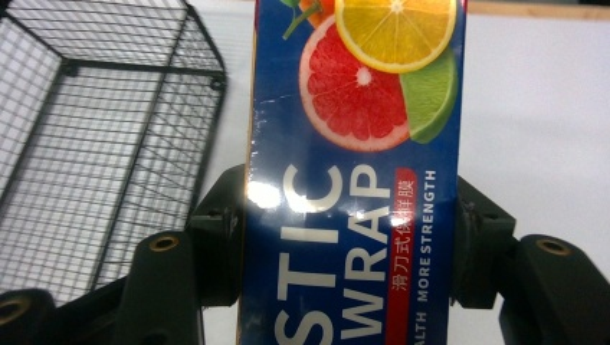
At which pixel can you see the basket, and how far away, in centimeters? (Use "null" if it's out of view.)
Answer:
(92, 144), 32.9 cm
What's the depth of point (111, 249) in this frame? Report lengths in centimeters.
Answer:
29.4
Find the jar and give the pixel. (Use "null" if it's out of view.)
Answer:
null
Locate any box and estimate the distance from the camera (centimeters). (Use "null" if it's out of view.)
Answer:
(353, 144), 6.9 cm
